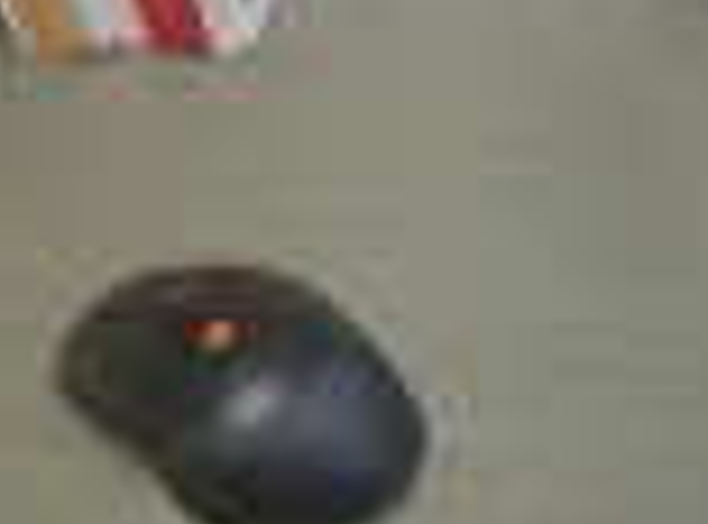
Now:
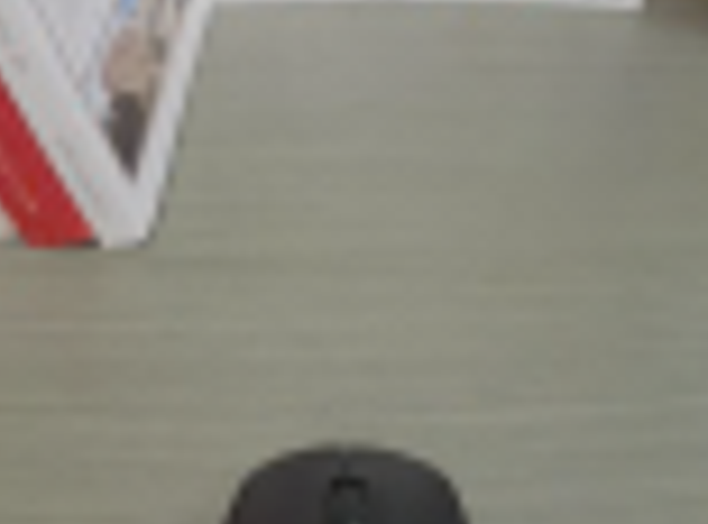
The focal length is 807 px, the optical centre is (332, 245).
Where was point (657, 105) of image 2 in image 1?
[654, 7]
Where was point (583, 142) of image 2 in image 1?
[590, 23]
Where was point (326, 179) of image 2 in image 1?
[388, 27]
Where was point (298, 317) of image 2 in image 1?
[359, 103]
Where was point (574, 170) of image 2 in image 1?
[580, 38]
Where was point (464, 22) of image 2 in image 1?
out of view
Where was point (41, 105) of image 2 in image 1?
out of view
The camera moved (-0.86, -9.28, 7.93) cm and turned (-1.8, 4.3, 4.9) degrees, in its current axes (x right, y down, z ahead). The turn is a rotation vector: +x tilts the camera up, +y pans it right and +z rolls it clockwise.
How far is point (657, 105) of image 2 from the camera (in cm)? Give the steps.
Match in image 1: (654, 7)
Lens distortion: too large to triangulate
Depth ≈ 32.2 cm
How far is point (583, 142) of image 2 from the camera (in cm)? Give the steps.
Match in image 1: (590, 23)
Lens distortion: too large to triangulate
Depth ≈ 30.7 cm
